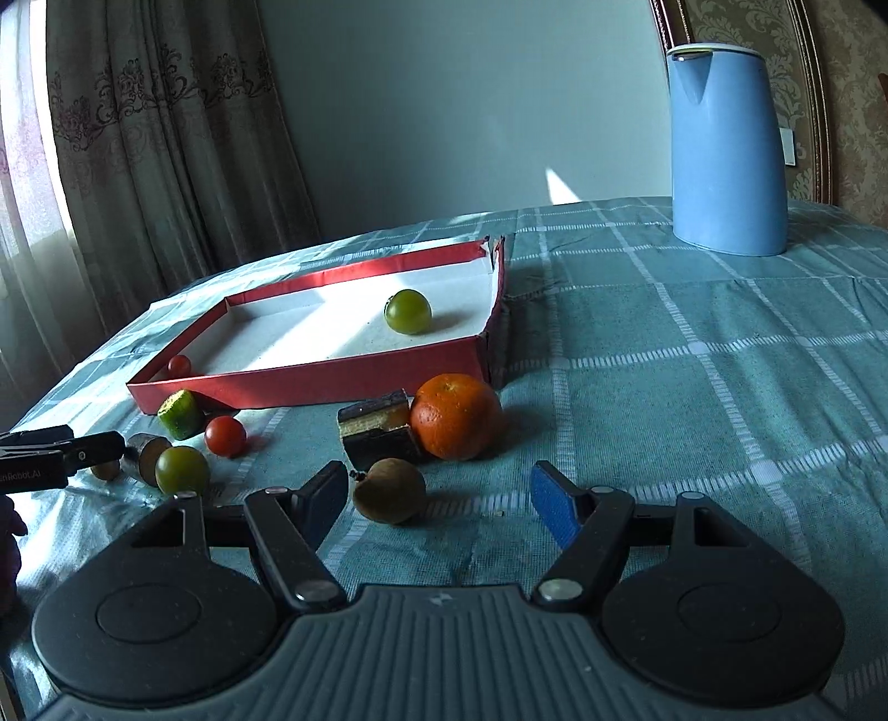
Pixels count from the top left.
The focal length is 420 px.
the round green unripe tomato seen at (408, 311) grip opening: 0.036 meters
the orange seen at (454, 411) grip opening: 0.042 meters
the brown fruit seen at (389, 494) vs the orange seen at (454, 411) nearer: the brown fruit
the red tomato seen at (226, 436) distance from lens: 0.233 meters
